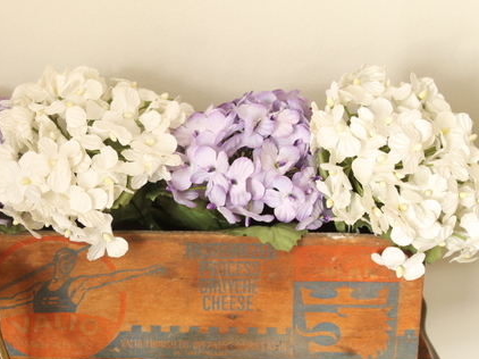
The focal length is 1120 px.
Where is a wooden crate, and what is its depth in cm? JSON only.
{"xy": [192, 302], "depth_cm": 66.6}
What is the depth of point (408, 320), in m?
0.661
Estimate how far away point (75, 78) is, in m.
0.642
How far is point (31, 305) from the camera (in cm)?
67.2
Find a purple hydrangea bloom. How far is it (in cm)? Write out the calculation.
Position in the image: (251, 161)
Opposite edges: (173, 133), (316, 180)
Apparent size = √((316 - 173)² + (180 - 133)²) = 151 px
Physical size ≈ 8.5 cm
Distance from the camera = focal length · physical size / apparent size = 1120 · 8.5 / 151 = 63.0 cm
